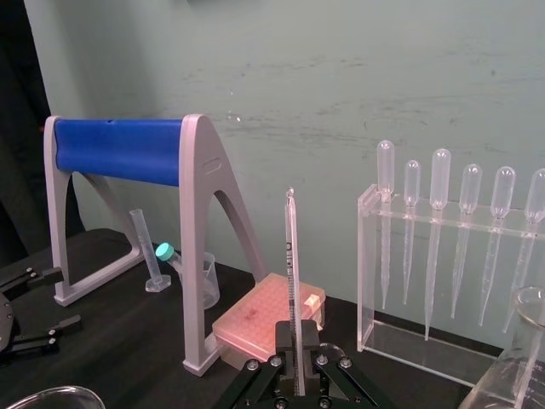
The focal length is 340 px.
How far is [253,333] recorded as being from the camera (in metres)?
0.358

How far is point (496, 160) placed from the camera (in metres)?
0.519

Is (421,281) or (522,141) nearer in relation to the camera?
(522,141)

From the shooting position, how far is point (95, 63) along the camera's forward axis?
0.981 metres

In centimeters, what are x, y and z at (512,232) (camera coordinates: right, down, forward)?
(19.1, 1.8, 26.8)

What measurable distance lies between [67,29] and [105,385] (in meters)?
1.039

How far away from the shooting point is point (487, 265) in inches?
11.86

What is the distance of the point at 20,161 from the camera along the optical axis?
75.7 cm

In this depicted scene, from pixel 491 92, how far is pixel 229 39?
1.647ft

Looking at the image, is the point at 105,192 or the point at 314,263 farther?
the point at 314,263

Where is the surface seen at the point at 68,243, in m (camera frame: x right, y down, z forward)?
(-0.451, 0.073, 0.724)

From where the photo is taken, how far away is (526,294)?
0.763 feet

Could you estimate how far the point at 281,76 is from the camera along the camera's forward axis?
0.669 metres

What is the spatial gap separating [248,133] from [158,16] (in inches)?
13.74

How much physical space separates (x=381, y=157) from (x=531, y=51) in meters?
0.336

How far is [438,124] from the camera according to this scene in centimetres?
54.6
